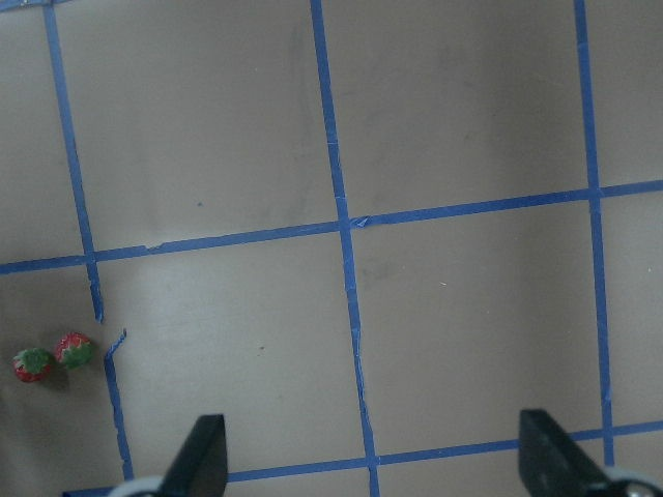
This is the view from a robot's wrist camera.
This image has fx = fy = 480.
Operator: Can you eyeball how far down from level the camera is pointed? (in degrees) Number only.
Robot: 83
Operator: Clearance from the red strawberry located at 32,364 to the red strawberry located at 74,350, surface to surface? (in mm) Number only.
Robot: 17
